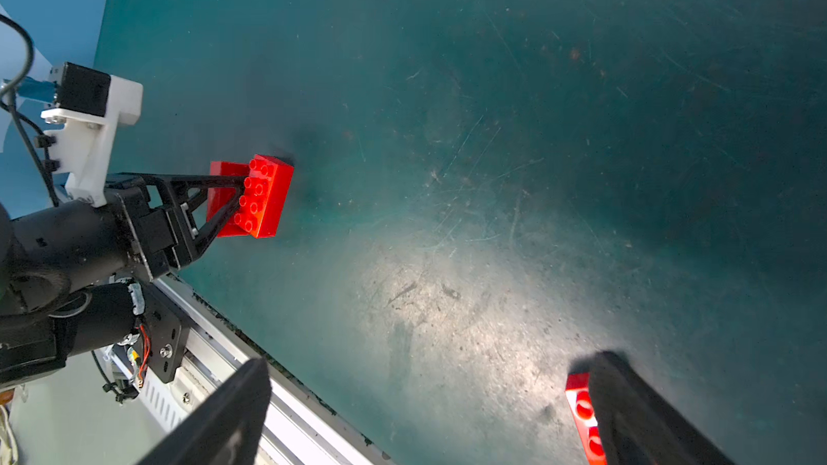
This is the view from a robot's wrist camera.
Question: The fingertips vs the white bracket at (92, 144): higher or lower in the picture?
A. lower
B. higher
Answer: A.

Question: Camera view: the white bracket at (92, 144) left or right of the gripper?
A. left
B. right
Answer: A.

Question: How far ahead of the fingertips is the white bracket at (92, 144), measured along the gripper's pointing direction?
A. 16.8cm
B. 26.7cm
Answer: A.

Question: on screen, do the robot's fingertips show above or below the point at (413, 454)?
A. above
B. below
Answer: A.

